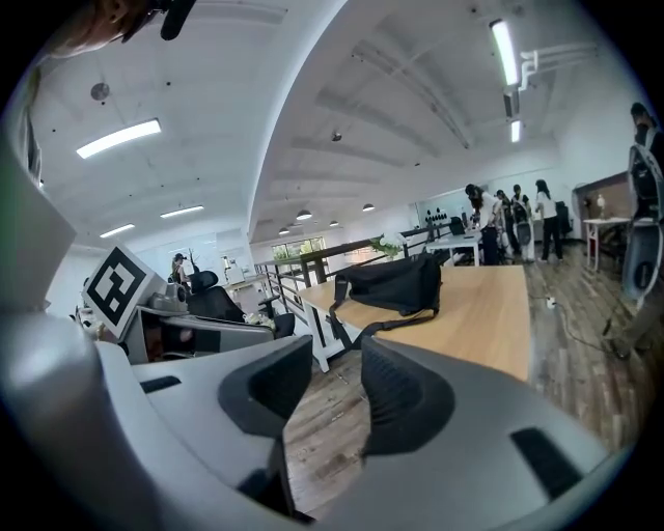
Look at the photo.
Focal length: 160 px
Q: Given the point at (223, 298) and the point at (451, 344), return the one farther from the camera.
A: The point at (223, 298).
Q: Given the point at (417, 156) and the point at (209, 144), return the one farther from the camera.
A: The point at (417, 156).
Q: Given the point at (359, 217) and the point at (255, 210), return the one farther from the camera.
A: The point at (359, 217).
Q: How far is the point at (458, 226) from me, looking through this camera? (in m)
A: 2.88 m.
